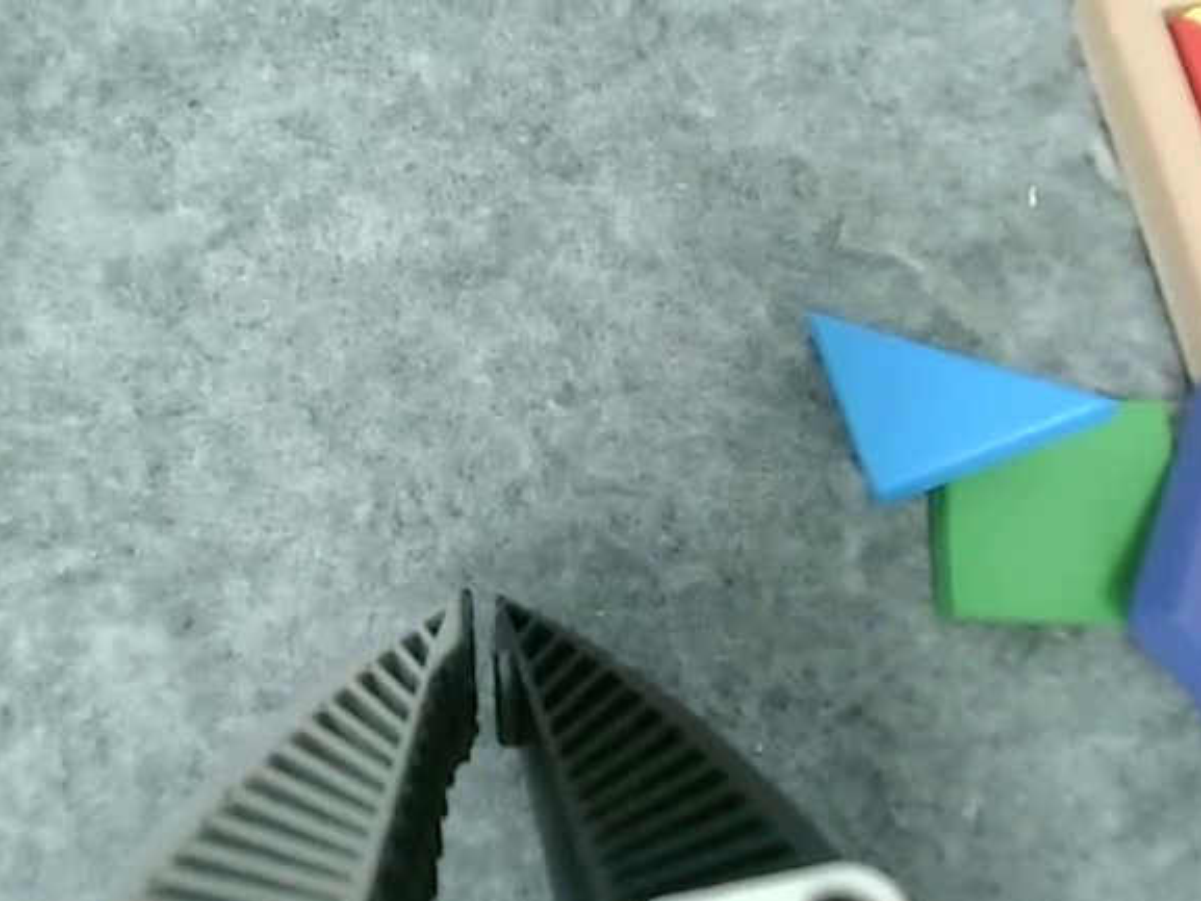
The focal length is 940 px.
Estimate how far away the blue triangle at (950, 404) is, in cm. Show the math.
True size ≈ 2.0 cm
Endpoints: (926, 489), (964, 357)
Size in pixels = √((964 - 926)² + (489 - 357)²) = 137 px
Distance from the camera = focal length × true size / size in pixels = 940 × 2.0 / 137 = 13.7 cm
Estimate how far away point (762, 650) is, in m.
0.141
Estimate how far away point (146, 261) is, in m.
0.155
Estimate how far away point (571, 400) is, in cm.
14.9
